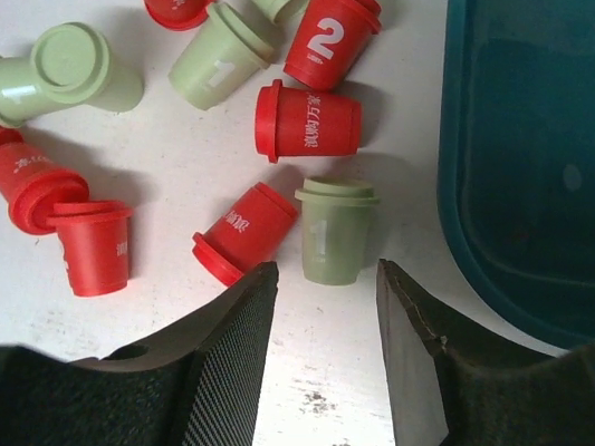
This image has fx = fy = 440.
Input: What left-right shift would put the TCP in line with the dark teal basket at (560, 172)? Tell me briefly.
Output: About 10.9 centimeters to the right, I think.
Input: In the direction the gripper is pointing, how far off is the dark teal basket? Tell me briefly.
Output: The dark teal basket: 5.8 centimeters.
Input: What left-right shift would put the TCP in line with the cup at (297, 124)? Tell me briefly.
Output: About 0.7 centimeters to the left, I think.
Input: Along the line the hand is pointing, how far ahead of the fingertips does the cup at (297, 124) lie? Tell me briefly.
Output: 6.6 centimeters more.
